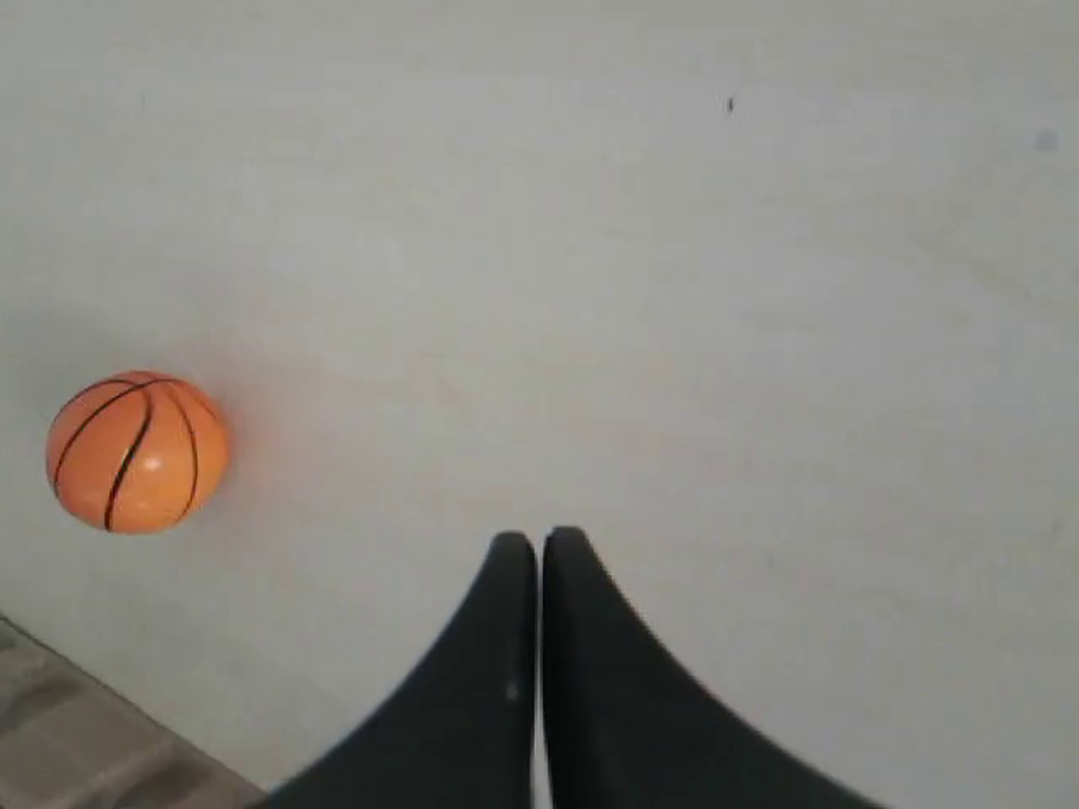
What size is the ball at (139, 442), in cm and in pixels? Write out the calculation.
Actual span ≈ 5.9 cm
Opposite edges: (139, 371), (139, 531)
Apparent span = 531 − 371 = 160 px
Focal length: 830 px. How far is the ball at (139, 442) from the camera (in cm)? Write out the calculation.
Distance from the camera = focal length × actual span ÷ apparent span = 830 × 5.9 ÷ 160 = 30.6 cm
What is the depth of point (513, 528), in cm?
27.1
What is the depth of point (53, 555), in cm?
39.4
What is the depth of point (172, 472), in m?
0.296
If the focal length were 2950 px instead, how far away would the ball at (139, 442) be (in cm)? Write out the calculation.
Distance from the camera = focal length × actual span ÷ apparent span = 2950 × 5.9 ÷ 160 = 108.8 cm
